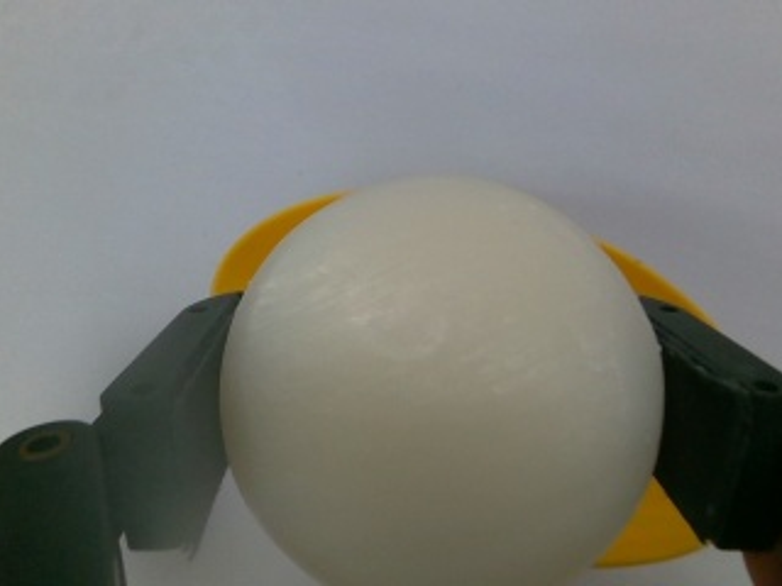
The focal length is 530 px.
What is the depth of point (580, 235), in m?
0.081
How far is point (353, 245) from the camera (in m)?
0.075
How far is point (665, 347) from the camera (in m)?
0.079
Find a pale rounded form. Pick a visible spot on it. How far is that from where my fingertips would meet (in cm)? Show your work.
Where the fingertips would meet: at (422, 323), depth ≈ 11.2 cm
Pale rounded form: at (443, 365), depth ≈ 6.8 cm
Forward = object depth - fingertip depth = 6.8 - 11.2 = -4.4 cm
Right of the fingertips ≈ -0.1 cm
Down from the fingertips ≈ 0.3 cm
Distance = √(forward² + right² + down²) = √((-4.4)² + (-0.1)² + 0.3²) = 4.4 cm
